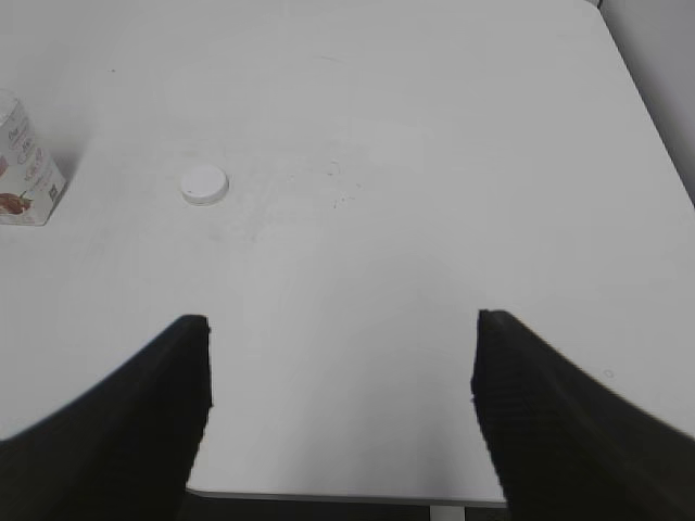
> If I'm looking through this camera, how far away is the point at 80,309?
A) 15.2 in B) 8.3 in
A
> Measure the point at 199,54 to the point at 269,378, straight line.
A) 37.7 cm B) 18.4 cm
A
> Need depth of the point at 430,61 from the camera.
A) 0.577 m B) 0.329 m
A
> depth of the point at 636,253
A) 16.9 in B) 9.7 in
A
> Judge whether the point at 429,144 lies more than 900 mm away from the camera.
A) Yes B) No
B
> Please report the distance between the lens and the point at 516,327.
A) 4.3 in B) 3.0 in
A
